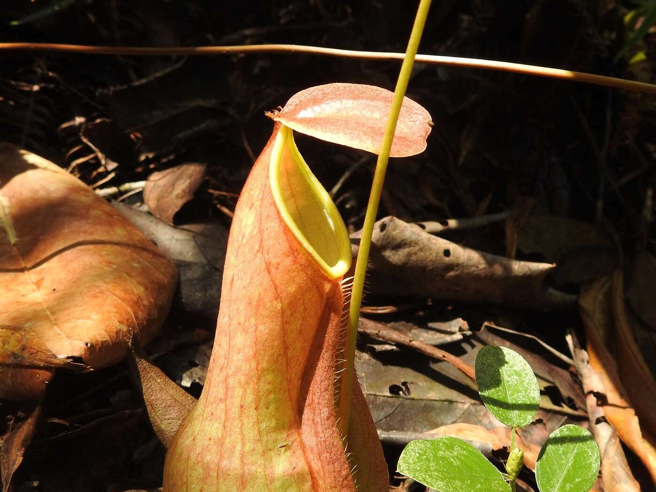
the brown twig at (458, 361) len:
3 inches.
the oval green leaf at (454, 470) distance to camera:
6 inches.
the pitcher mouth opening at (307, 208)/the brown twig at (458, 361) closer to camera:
The pitcher mouth opening.
